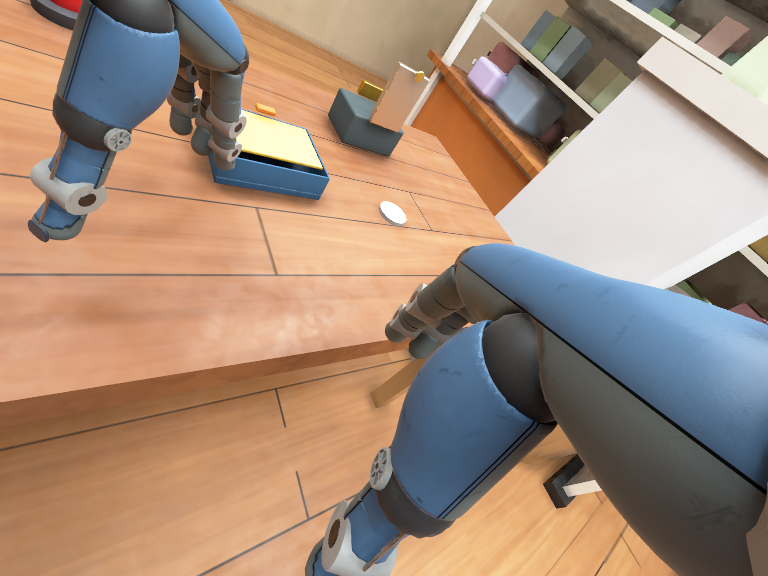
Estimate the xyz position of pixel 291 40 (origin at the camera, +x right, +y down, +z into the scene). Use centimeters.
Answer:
(-87.1, -233.0, 307.9)

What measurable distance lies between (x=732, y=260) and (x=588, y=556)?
185.6cm

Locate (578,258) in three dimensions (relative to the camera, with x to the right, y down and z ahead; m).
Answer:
(0.563, -0.085, 0.947)

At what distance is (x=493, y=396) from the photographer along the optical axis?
0.349ft

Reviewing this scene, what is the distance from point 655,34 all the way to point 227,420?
2.533 meters

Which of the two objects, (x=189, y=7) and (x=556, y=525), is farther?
(x=556, y=525)

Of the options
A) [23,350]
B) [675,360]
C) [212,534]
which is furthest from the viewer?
[212,534]

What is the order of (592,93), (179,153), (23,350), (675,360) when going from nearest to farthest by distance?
(675,360)
(23,350)
(179,153)
(592,93)

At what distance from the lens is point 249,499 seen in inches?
34.66

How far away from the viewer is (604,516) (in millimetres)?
1547

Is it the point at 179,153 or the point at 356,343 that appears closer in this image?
the point at 356,343

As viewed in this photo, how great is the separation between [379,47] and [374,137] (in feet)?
12.259

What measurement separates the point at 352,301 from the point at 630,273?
795mm

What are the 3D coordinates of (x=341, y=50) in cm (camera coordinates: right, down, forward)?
(-45.8, -255.7, 352.1)

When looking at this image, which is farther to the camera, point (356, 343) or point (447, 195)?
point (447, 195)

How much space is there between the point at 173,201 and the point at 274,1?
3656 millimetres

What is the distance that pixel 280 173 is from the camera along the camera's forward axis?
0.475 m

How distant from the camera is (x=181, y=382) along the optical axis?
1.016ft

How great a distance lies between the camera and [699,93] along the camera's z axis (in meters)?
0.731

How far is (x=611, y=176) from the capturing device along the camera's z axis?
0.880 meters

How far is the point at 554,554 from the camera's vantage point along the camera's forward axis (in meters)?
1.280

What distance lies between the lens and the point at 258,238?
434 mm

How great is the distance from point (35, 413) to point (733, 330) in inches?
15.84
